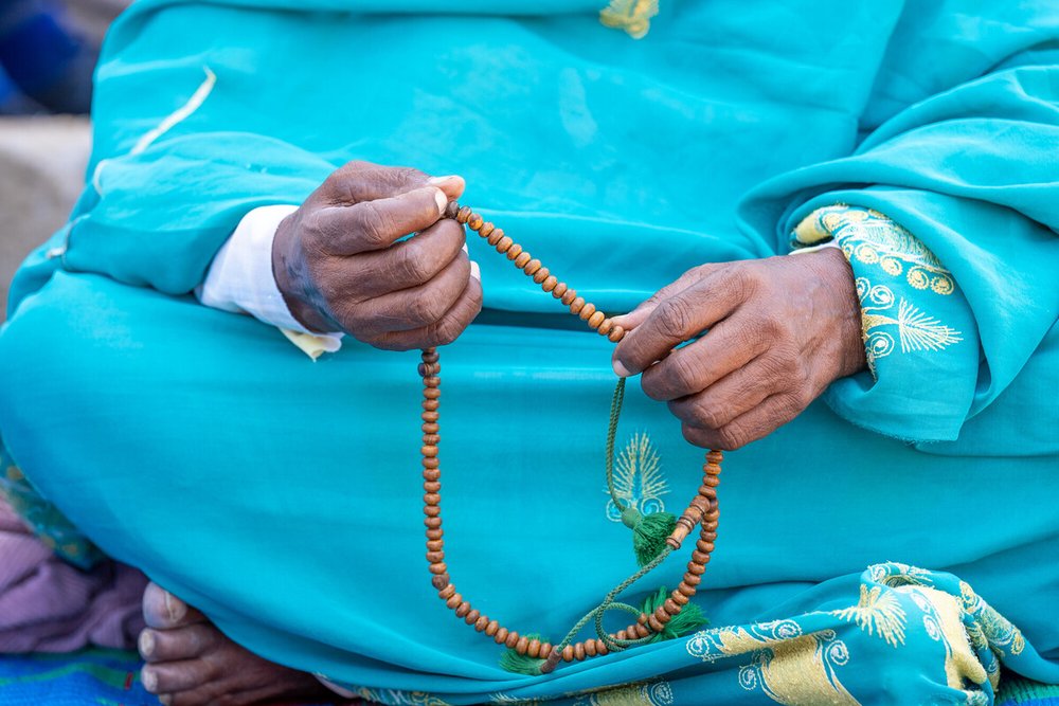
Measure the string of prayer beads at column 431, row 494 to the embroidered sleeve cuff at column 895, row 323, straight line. 23.0 cm
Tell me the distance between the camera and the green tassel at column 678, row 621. 80.2 cm
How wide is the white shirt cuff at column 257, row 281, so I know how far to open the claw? 7.5 cm
